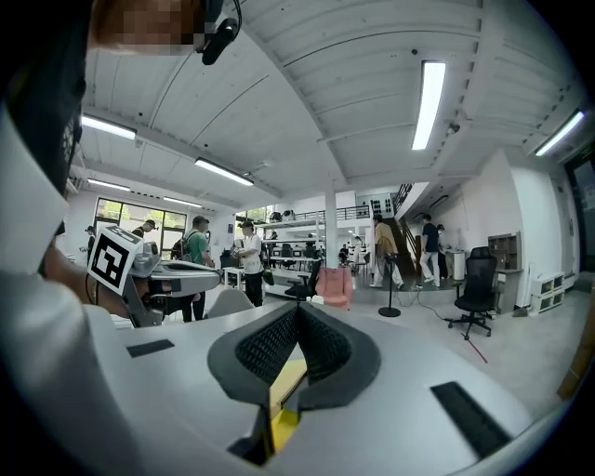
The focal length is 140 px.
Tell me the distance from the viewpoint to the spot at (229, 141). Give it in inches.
Somewhere near 75.5 in.

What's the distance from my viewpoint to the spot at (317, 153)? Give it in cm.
230.3 cm, roughly.

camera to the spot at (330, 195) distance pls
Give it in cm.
It's roughly 327.4 cm from the lens.

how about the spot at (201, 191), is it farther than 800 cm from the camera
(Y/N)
N.

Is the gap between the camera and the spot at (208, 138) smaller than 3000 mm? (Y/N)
Y.

